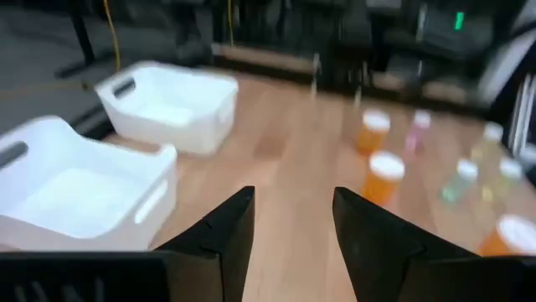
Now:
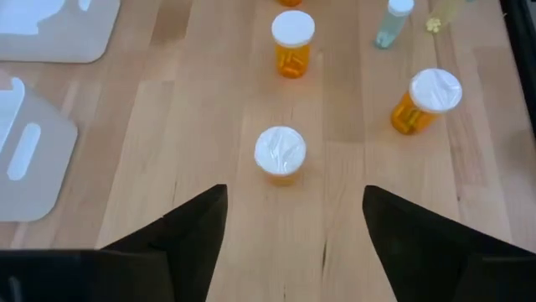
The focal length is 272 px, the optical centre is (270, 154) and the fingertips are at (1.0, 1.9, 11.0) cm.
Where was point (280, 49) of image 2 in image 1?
[371, 182]
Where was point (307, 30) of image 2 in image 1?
[399, 171]
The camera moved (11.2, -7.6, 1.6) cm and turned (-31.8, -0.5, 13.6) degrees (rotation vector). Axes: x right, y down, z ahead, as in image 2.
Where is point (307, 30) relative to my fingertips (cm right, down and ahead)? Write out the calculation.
Match in image 1: (399, 171)
Lens distortion: small
With the camera's turn undone = (399, 171) rotated by (31.8, 0.5, -13.6) degrees = (404, -31)
Shift in x = 404 - 307 = 97 px
Pixels from centre = 404 - 270 = 134 px
Depth = (focal length * move right - pixels from centre * move ahead) / shift = (272 * 11.2 - 134 * 1.6) / 97 = (3046.4 - 214.4) / 97 = 2832 / 97 = 29.2 cm
Right of the camera = (x - centre x) * depth / focal length = (307 - 270) * 29.2 / 272 = 4.0 cm
Down from the camera = (y - centre y) * depth / focal length = (30 - 154) * 29.2 / 272 = -13.3 cm
Offset = (right, down, depth) - fingertips = (4.0, -13.3, 29.2) - (1.0, 1.9, 11.0) = (3.0, -15.2, 18.2) cm
Between the fingers? no
